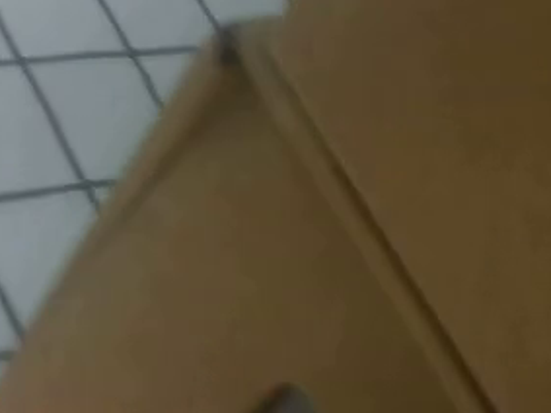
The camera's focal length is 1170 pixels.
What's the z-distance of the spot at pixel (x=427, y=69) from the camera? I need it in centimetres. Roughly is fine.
14 cm
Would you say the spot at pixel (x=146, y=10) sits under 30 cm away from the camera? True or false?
False
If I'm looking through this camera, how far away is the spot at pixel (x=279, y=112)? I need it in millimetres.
161 mm
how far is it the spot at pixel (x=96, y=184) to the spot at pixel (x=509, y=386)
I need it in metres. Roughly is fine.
0.23 m
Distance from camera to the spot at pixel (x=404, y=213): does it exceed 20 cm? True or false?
False
